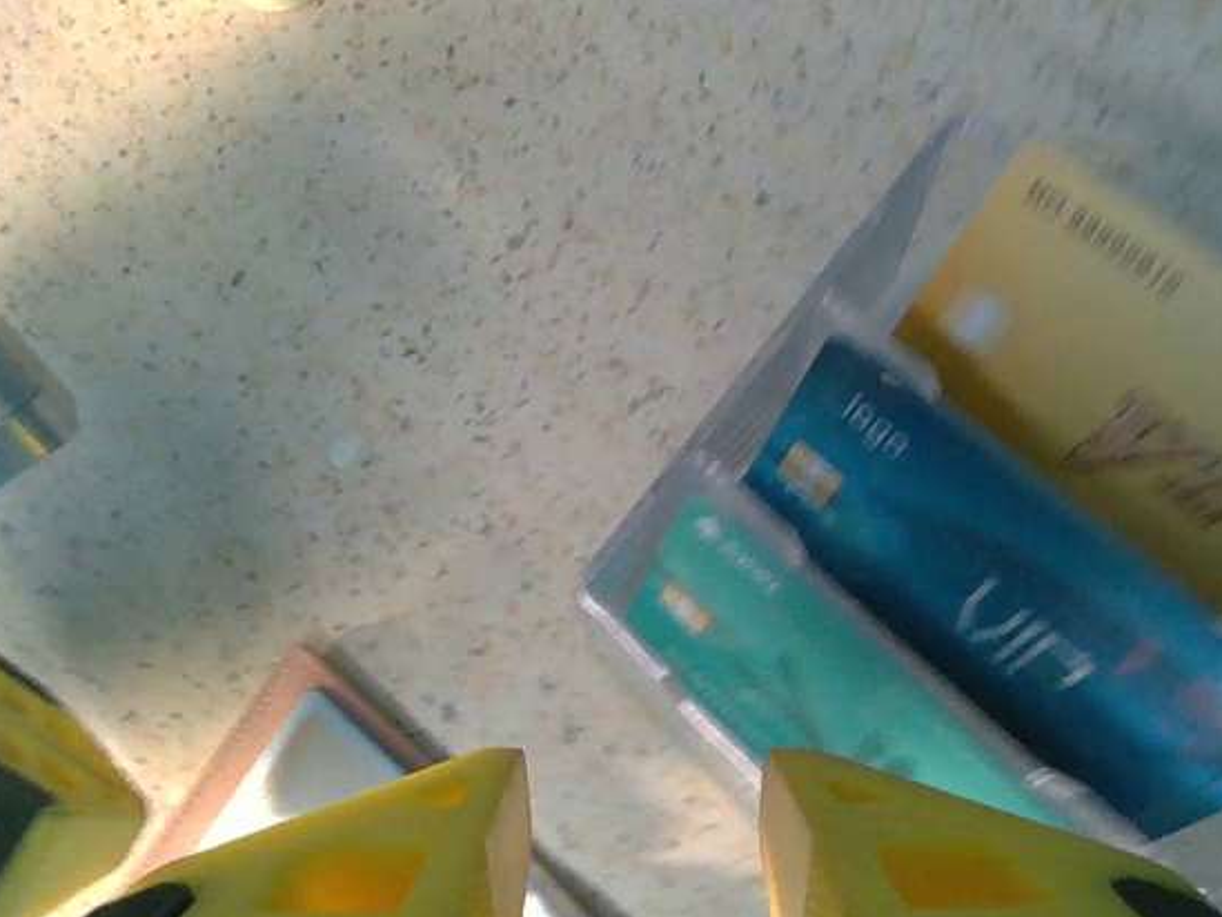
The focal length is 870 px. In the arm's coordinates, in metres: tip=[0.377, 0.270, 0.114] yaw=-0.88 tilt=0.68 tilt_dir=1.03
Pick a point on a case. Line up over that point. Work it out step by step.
Case: pixel (773, 361)
Going straight down, the gripper lands at: (749, 717)
Gap right in the picture ≈ 0.010 m
Gap up in the picture ≈ 0.061 m
Picture right, in the arm's axes = (cos(yaw), sin(yaw)) = (cos(-0.88), sin(-0.88)) = (0.637, -0.771)
Picture up, in the arm's axes = (-sin(yaw), cos(yaw)) = (0.771, 0.637)
Move = gap right × picture right + gap up × picture up = 0.010 × (0.637, -0.771) + 0.061 × (0.771, 0.637) = (0.053, 0.031) m
Target = tip + move = (0.377, 0.270) + (0.053, 0.031) = (0.430, 0.301) m
Distance to move = √(0.053² + 0.031²) = 0.061 m
Lined up to begin with (within 0.02 m)? 0.061 ≥ 0.02, so no
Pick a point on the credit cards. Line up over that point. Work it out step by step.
Credit cards: pixel (984, 597)
Going straight down, the gripper lands at: (749, 717)
Gap right in the picture ≈ 0.041 m
Gap up in the picture ≈ 0.022 m
Picture right, in the arm's axes = (cos(yaw), sin(yaw)) = (cos(-0.88), sin(-0.88)) = (0.637, -0.771)
Picture up, in the arm's axes = (-sin(yaw), cos(yaw)) = (0.771, 0.637)
Move = gap right × picture right + gap up × picture up = 0.041 × (0.637, -0.771) + 0.022 × (0.771, 0.637) = (0.043, -0.018) m
Target = tip + move = (0.377, 0.270) + (0.043, -0.018) = (0.420, 0.252) m
Distance to move = √(0.043² + (-0.018)²) = 0.047 m
Lined up to begin with (within 0.02 m)? 0.047 ≥ 0.02, so no
